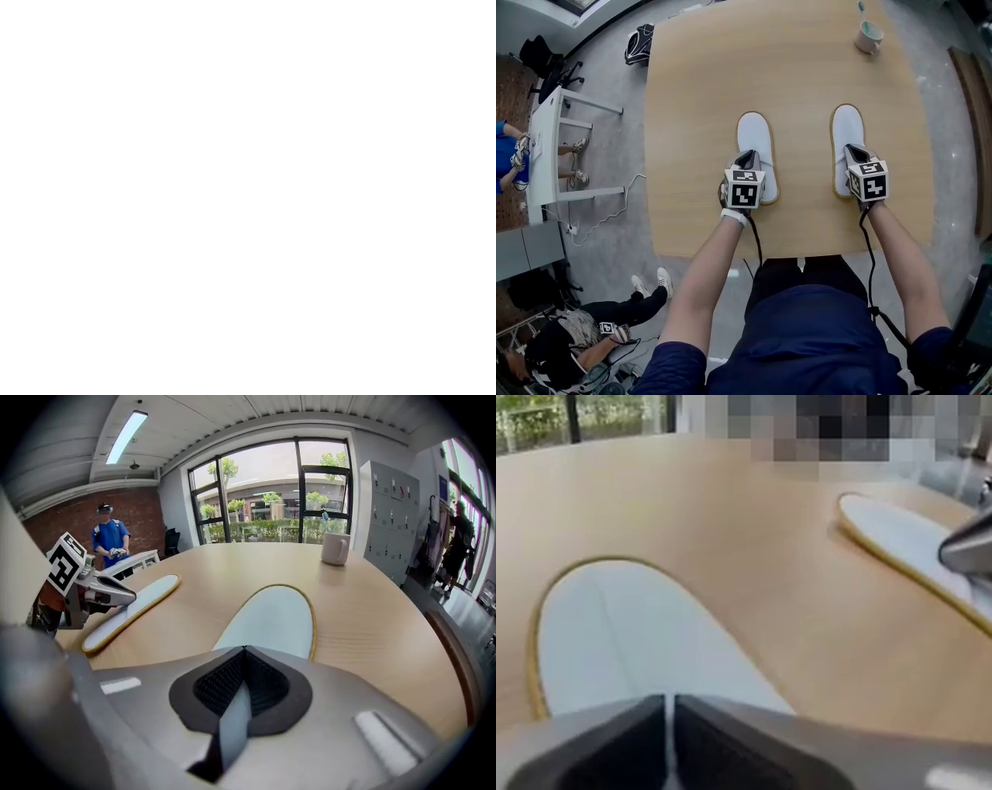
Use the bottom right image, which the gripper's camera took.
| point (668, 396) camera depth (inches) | 78.6 |
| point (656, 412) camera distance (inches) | 81.1 |
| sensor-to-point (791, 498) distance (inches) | 13.9 |
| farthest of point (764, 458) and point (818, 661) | point (764, 458) |
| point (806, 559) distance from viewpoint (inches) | 9.3 |
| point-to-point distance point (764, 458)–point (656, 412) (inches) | 84.4 |
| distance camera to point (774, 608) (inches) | 7.2 |
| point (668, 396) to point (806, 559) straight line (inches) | 97.1 |
